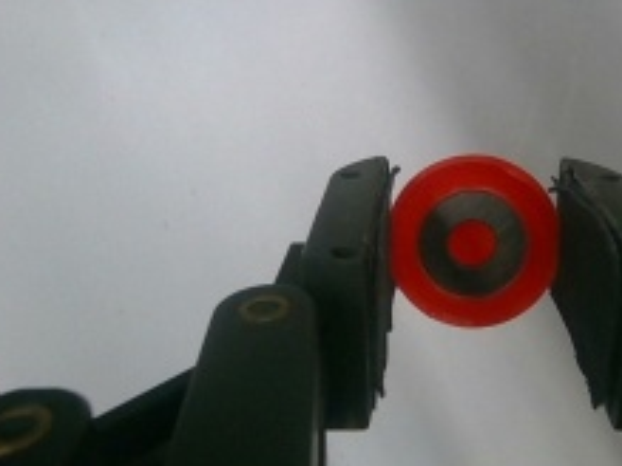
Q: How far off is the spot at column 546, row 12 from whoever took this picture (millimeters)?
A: 186 mm.
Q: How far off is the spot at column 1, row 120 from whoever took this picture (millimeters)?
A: 222 mm.
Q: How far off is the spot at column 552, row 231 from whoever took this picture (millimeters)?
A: 85 mm.
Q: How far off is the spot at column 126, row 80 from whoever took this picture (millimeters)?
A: 215 mm.
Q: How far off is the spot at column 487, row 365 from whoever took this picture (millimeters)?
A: 185 mm.
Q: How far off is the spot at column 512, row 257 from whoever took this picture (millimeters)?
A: 86 mm.
